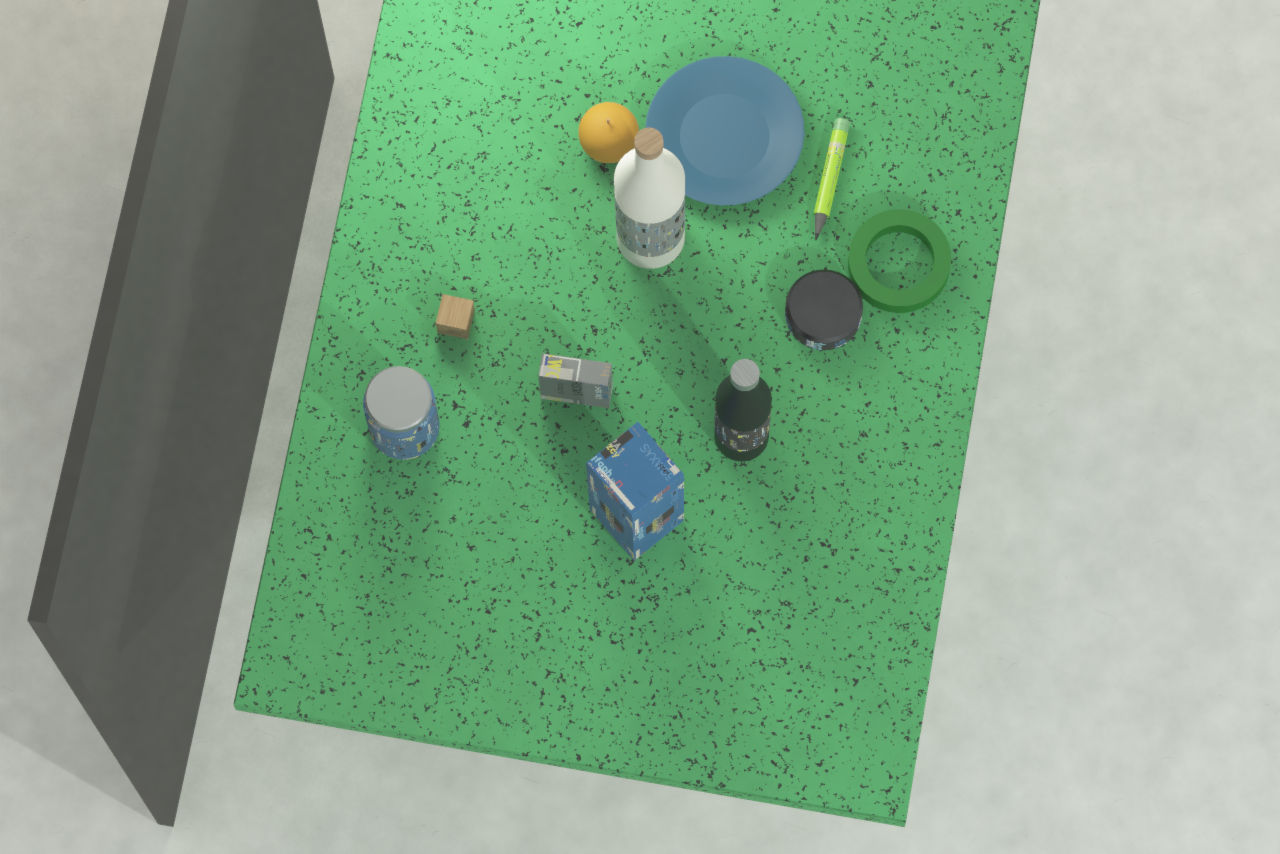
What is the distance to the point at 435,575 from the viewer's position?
4415 mm

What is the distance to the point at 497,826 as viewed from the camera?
5.135 meters

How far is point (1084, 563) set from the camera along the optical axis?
17.143 feet

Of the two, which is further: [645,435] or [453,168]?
[453,168]

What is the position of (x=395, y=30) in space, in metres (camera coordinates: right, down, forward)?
(-0.276, -0.448, 4.596)

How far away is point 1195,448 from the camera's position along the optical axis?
17.282 ft

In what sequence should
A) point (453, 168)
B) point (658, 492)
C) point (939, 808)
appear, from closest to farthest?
point (658, 492) < point (453, 168) < point (939, 808)

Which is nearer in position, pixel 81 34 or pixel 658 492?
pixel 658 492

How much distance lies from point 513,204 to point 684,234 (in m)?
0.197

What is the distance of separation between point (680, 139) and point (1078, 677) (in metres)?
1.036

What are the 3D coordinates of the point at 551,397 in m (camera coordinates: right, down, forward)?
(-0.097, -0.032, 4.460)

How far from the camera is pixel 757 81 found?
4559mm

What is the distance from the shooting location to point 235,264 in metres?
4.881

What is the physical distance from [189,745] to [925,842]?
0.939 metres

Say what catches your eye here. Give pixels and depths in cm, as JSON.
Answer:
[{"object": "marker", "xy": [830, 173], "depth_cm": 452.4}, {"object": "box", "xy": [575, 380], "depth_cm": 438.9}]

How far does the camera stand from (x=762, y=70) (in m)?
4.556

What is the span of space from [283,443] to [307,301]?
0.642 feet

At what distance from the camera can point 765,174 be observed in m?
4.530
